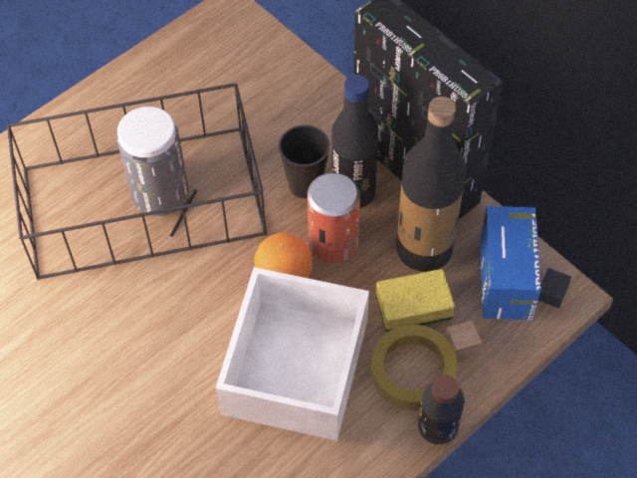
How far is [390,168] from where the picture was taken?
1.656m

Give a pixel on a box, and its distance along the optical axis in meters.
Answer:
(510, 263), 1.489 meters

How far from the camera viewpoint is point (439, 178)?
1407mm

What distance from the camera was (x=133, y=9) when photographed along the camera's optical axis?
2.804 m

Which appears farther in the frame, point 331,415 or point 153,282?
point 153,282

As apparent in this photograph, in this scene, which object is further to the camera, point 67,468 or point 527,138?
point 527,138

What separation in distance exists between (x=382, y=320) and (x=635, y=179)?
657 mm

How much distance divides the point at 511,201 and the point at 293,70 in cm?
72.7

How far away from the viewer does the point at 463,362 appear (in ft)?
4.936

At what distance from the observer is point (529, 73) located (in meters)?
2.028

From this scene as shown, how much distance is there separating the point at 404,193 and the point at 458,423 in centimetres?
28.5

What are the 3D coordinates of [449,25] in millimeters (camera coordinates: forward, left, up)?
(2127, -234, 381)

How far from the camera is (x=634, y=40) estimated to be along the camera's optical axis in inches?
69.76

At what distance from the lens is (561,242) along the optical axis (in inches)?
89.64

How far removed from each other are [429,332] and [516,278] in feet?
0.419

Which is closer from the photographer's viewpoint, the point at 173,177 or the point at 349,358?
the point at 349,358

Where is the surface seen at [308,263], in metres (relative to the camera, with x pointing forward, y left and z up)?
(1.526, 0.013, -0.031)

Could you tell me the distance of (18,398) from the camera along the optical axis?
58.43 inches
